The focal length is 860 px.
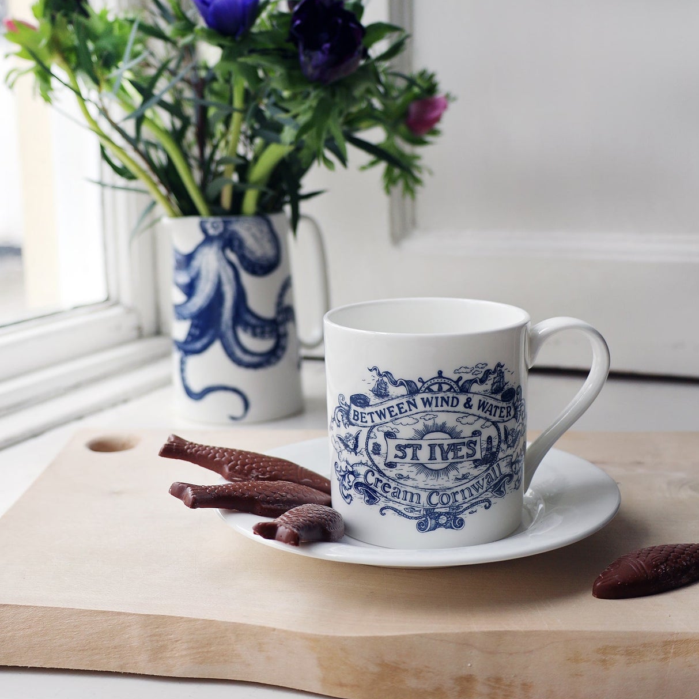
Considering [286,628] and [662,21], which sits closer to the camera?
[286,628]

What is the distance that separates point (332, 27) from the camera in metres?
0.55

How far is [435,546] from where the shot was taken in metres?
0.40

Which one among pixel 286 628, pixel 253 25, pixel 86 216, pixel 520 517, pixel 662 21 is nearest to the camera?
pixel 286 628

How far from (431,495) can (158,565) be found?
14 centimetres

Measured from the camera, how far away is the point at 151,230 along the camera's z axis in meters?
0.96

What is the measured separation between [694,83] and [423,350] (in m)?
0.52

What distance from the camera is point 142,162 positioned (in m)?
0.91

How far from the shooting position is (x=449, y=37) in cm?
84

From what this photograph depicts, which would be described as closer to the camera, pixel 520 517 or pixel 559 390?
pixel 520 517

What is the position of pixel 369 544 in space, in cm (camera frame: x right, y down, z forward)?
(1, 9, 41)

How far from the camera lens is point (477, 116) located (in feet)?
2.76

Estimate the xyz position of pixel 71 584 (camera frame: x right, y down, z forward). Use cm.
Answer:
(-13, 11, 40)

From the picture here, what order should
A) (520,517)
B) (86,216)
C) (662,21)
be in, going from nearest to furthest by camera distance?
(520,517) → (662,21) → (86,216)

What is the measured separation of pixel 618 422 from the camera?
703 millimetres

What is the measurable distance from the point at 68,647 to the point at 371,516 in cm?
14

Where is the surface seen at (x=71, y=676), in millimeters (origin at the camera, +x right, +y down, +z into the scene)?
(-120, 141, 375)

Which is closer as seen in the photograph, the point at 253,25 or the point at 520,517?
the point at 520,517

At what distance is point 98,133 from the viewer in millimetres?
645

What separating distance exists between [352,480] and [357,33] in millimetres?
302

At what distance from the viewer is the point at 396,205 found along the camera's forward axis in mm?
879

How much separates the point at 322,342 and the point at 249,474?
39 centimetres

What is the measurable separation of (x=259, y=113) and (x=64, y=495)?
32 cm
